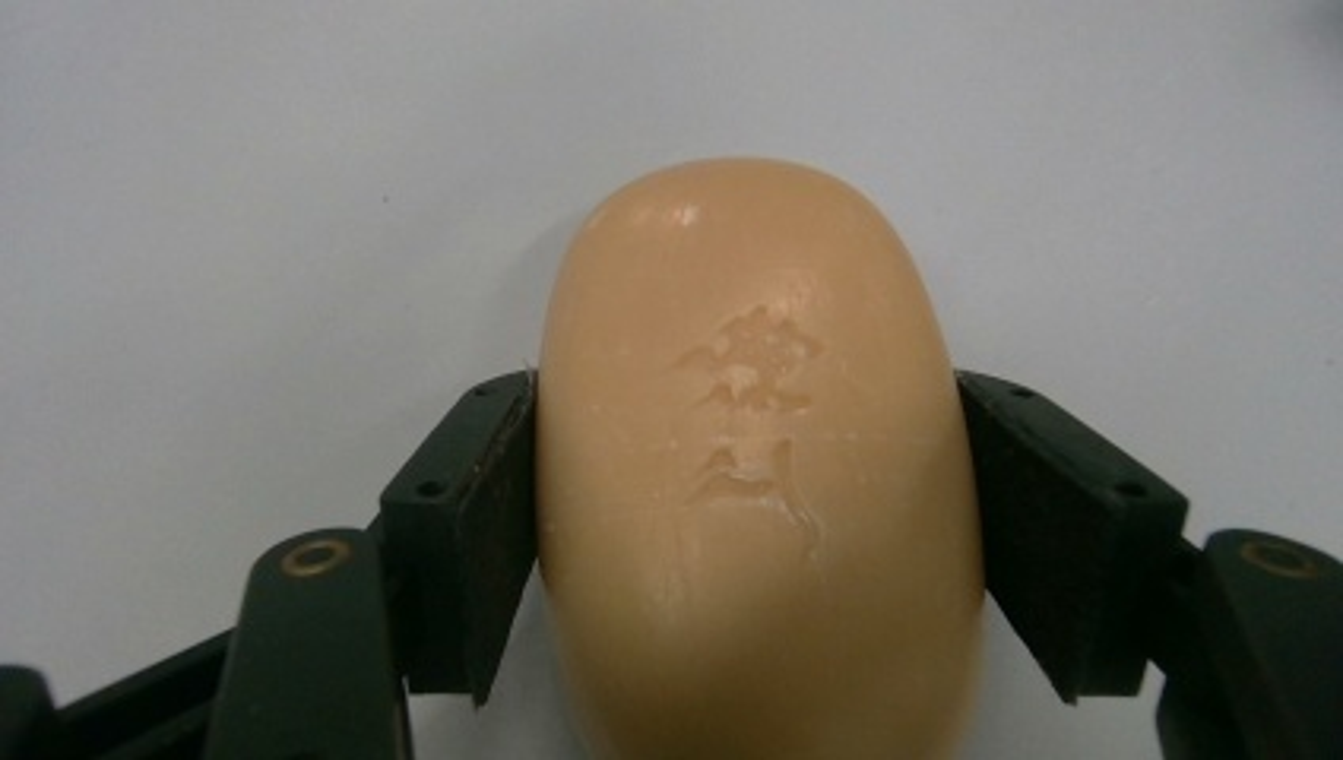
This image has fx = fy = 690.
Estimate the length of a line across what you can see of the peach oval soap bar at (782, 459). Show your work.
Actual span ≈ 5.2 cm
Edges: (540, 459), (967, 459)
Span in pixels = 967 - 540 = 427 px
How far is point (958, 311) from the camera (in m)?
0.122
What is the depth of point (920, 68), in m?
0.140
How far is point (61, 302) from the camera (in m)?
0.122
